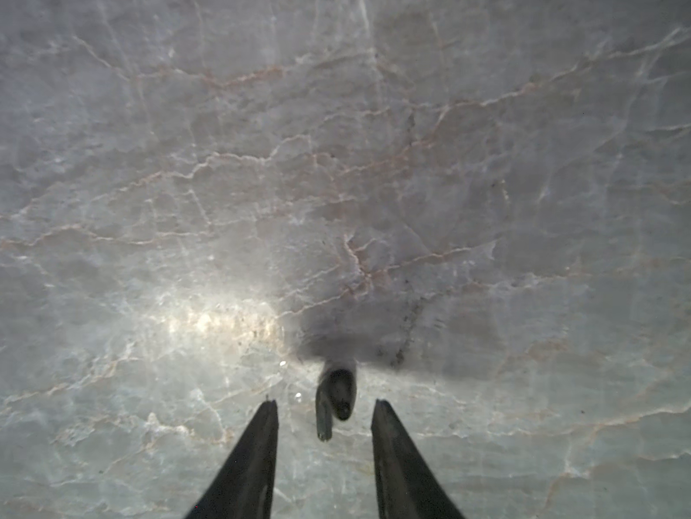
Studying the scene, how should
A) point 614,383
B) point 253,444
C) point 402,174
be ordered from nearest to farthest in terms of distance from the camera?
point 253,444
point 402,174
point 614,383

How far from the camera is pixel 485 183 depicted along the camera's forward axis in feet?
0.319

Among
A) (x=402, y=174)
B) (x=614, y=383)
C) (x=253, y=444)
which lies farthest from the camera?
(x=614, y=383)

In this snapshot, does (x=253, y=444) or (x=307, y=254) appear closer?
(x=253, y=444)

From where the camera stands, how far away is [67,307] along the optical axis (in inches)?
4.29

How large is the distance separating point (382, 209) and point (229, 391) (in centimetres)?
9.2

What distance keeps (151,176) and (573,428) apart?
0.592ft

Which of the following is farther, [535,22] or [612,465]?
[612,465]

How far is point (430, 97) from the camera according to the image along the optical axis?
0.295ft

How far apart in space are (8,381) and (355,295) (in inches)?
6.12

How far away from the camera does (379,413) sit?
0.089 metres

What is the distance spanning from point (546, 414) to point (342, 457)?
82 millimetres

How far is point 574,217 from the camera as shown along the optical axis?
0.329ft

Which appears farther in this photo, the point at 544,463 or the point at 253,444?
the point at 544,463

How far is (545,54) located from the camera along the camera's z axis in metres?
0.087

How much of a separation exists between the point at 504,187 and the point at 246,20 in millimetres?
93

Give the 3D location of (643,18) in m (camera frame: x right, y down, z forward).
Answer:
(0.082, -0.063, 0.085)

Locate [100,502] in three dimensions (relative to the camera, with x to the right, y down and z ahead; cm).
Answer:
(-11.9, 11.0, 13.6)

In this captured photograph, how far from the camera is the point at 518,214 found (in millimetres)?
100

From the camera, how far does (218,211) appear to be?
99mm

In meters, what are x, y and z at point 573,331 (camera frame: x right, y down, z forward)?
(0.080, 0.024, 0.111)

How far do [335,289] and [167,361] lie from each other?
2.95 inches

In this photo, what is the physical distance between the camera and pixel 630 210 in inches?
3.93
